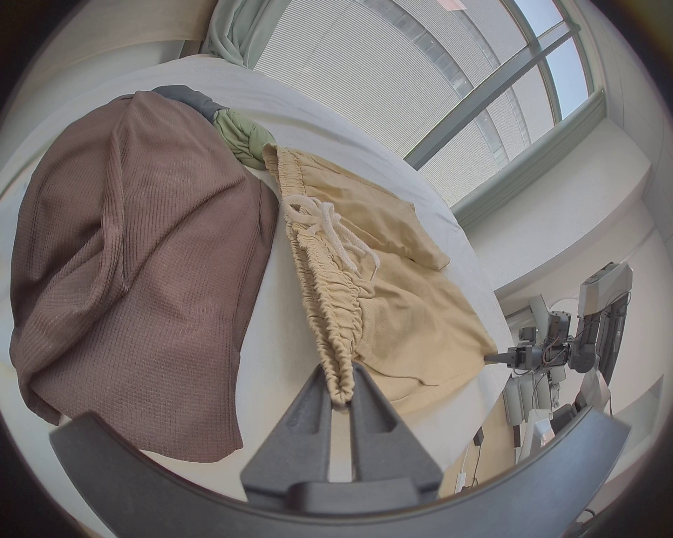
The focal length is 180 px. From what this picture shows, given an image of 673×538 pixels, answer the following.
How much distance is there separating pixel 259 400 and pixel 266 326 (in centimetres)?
6.3

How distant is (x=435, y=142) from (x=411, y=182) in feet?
2.334

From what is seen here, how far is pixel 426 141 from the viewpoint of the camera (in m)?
1.147

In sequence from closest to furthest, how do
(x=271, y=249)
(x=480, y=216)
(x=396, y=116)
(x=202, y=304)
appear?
(x=202, y=304), (x=271, y=249), (x=396, y=116), (x=480, y=216)

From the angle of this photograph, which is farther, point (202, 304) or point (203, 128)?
point (203, 128)

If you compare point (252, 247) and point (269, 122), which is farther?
point (269, 122)

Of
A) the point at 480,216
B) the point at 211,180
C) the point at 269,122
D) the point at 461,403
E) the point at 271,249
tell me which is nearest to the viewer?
the point at 211,180

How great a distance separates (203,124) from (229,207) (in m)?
0.145

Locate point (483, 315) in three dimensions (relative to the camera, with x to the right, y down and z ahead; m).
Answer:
(0.526, 0.165, 0.527)

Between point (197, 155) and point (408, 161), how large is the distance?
1.551m

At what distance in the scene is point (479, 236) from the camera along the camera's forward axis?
1.646 m

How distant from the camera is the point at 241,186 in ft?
0.568

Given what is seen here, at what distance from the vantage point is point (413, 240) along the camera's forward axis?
0.303 metres

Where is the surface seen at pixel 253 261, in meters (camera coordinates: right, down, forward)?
(-0.082, -0.008, 0.172)

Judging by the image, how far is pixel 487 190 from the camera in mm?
1315

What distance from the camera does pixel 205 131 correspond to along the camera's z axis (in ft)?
0.529

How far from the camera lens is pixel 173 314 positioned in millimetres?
96

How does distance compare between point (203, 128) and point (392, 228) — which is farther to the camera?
point (392, 228)

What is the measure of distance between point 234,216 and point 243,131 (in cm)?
16.7

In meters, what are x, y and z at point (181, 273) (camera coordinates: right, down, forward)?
(-0.115, 0.003, 0.109)

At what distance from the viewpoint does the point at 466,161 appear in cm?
120.5

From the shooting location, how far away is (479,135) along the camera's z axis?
996 mm

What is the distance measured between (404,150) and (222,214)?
1.572 m
